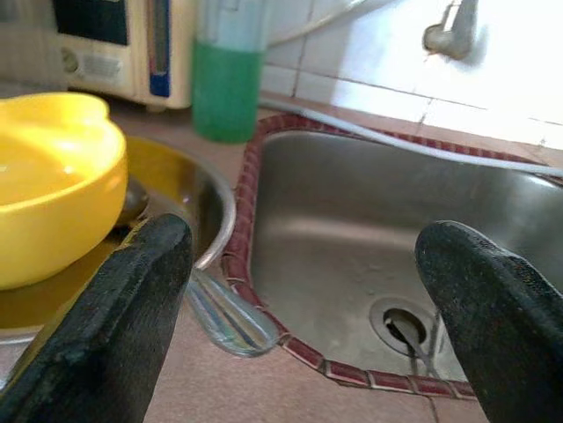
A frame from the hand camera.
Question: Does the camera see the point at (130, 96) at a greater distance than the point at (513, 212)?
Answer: no

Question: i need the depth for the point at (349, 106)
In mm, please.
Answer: 492

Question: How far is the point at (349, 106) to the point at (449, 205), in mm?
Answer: 193

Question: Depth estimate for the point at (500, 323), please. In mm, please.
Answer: 68

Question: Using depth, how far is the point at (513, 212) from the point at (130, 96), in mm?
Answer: 480

